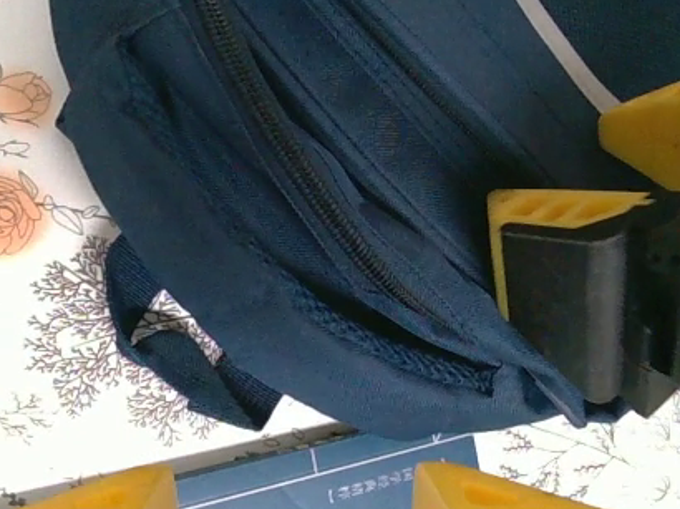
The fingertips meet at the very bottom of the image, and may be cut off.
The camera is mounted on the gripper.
<question>What's the lateral misalignment of the long zipper @ <221, 32> relative to the jaws?</question>
<answer>Left 1.7 centimeters.</answer>
<question>The bag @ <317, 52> — how far ahead of the fingertips along the approach axis?</question>
<answer>Approx. 11.7 centimeters.</answer>
<question>how much do i slide the jaws over and up or down so they're lined up on the bag</question>
<answer>Right 0.7 centimeters, up 4.5 centimeters.</answer>
<question>fingertips to the long zipper @ <221, 32>, forward component along the gripper's pointing direction only?</question>
<answer>Approx. 8.7 centimeters.</answer>
<question>Am I supposed to move up or down in my camera frame to point at the long zipper @ <221, 32>?</question>
<answer>Up.</answer>
